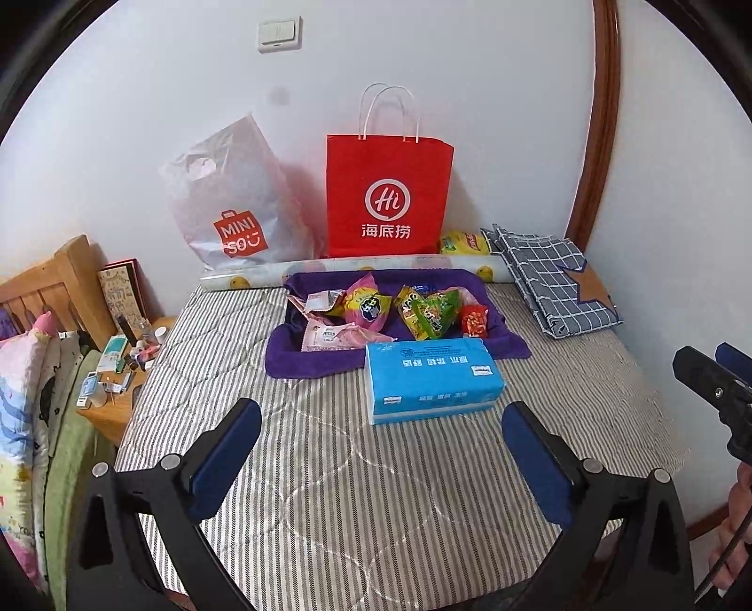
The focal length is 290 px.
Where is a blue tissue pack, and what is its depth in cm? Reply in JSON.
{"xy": [413, 380], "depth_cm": 30.8}
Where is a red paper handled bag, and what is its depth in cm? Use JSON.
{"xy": [387, 185], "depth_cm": 49.2}
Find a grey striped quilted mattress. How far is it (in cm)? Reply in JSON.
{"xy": [340, 512], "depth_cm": 24.0}
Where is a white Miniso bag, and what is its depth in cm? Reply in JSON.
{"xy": [233, 207], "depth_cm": 43.0}
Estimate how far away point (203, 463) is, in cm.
6.4
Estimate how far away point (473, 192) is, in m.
0.631
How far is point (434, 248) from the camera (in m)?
0.586
